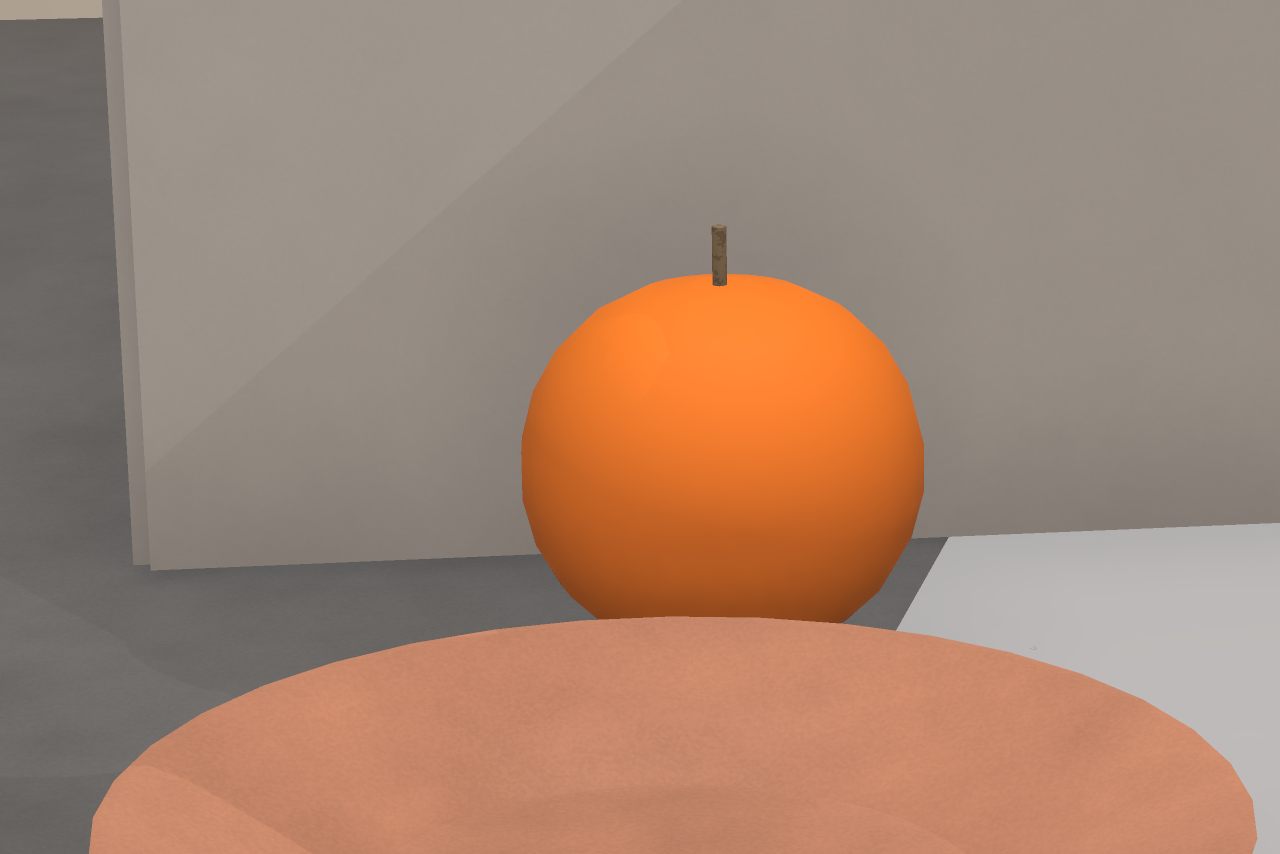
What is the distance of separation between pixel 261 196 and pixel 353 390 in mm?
40

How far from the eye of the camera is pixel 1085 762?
0.639m

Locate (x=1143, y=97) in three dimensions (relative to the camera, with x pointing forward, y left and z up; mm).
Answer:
(767, -92, 60)

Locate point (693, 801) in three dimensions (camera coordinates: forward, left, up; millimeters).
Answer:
(653, -8, -58)

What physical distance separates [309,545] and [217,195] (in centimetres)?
6.8

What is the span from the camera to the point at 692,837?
2.098 ft

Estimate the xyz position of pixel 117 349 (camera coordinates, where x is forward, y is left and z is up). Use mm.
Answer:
(931, 115, 17)

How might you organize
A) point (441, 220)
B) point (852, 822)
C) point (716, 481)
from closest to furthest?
1. point (852, 822)
2. point (716, 481)
3. point (441, 220)

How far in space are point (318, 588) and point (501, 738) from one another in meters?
0.116

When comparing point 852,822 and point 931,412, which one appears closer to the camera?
point 852,822

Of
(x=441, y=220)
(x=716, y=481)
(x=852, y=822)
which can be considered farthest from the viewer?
(x=441, y=220)

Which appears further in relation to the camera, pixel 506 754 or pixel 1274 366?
pixel 1274 366

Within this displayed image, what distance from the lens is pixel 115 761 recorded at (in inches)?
27.17

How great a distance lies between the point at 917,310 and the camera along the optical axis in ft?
2.545

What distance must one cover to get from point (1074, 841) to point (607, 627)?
100 millimetres

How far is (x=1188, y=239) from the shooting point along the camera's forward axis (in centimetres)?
77.6

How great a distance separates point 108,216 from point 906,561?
0.333 meters

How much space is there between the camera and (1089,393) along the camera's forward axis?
783mm

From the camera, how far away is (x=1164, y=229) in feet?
2.543

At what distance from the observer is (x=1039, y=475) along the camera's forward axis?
78.7 cm

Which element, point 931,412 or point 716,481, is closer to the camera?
point 716,481

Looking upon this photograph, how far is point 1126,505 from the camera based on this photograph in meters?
0.790
